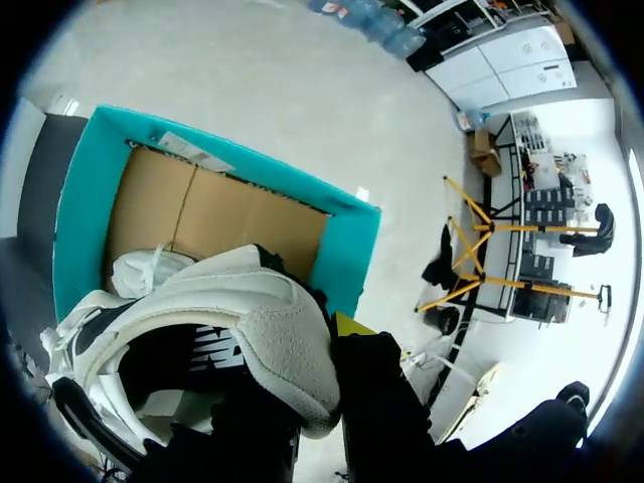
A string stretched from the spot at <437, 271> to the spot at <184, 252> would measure 189 cm.
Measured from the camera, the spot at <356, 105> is 132 cm away.
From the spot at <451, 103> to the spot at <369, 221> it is 279 cm.
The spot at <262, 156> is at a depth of 20 cm.
